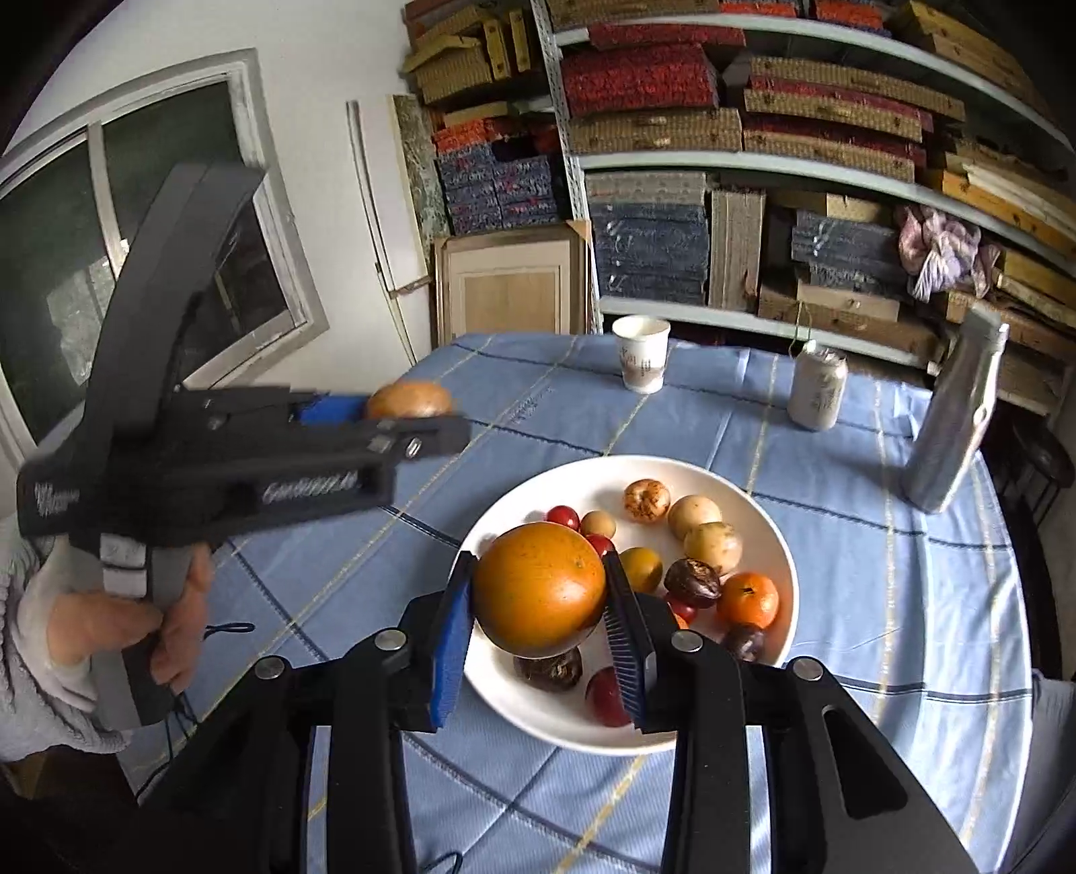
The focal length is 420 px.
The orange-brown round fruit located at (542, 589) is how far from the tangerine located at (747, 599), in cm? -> around 20.0cm
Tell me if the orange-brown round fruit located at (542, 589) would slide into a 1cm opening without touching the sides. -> no
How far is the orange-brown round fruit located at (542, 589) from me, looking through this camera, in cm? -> around 9.7cm
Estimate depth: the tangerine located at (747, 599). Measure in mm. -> around 234mm
